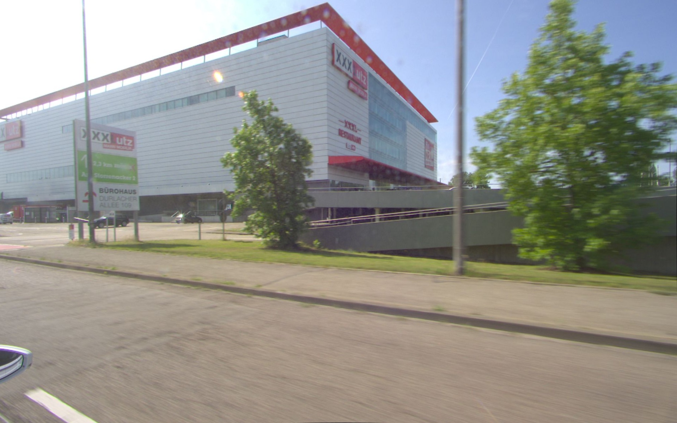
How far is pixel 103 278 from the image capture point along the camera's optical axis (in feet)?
27.6

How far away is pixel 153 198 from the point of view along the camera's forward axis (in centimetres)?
7076

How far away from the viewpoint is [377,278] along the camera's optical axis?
745 cm

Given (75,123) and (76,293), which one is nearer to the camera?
(76,293)

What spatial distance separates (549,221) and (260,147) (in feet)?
34.8

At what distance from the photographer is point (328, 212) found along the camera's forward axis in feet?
169

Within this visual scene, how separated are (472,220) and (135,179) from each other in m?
17.5

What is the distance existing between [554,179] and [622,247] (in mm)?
3090

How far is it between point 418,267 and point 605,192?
578 centimetres

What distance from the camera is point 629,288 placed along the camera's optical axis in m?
5.98

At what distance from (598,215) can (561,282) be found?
4.97 meters

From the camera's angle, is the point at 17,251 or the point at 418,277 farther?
the point at 17,251

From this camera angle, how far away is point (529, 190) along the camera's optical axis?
431 inches

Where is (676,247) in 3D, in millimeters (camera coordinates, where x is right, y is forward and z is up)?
(11510, 11817, -976)

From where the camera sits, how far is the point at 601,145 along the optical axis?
9903 mm

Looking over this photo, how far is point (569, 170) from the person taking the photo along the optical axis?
359 inches

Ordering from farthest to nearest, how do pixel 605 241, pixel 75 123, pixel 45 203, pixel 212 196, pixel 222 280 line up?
pixel 45 203, pixel 212 196, pixel 75 123, pixel 605 241, pixel 222 280

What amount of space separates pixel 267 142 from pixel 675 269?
1603cm

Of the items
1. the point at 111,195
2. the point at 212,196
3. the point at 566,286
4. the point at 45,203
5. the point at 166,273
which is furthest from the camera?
the point at 45,203

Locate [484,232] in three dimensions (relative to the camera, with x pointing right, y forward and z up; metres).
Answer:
(5.82, 13.85, -0.57)

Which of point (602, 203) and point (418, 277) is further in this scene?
point (602, 203)

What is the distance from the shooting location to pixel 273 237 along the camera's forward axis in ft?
52.3

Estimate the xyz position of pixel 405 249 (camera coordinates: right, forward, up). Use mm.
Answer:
(2949, 15366, -1320)
